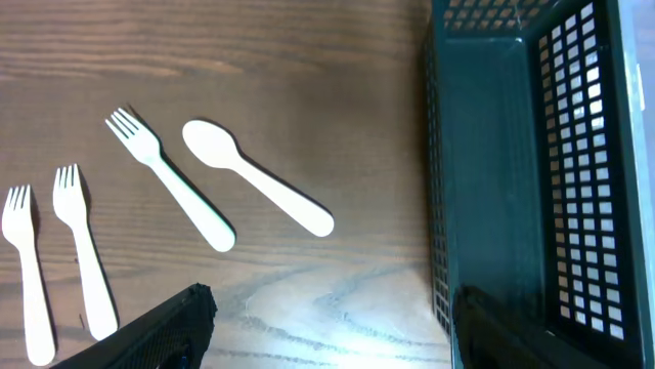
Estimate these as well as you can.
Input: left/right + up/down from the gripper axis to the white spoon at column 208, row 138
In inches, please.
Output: 4.4 in to the left, then 0.9 in down.
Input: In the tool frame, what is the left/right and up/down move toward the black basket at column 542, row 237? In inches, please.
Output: 7.5 in to the right, then 3.9 in down.
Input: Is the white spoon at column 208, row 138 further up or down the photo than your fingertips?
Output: Up.
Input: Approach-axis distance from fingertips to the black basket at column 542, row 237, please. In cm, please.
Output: Roughly 17.5 cm.
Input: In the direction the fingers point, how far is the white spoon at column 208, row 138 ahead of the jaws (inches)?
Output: Roughly 8.7 in.
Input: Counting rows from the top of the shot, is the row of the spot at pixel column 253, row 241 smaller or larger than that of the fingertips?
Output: Smaller.
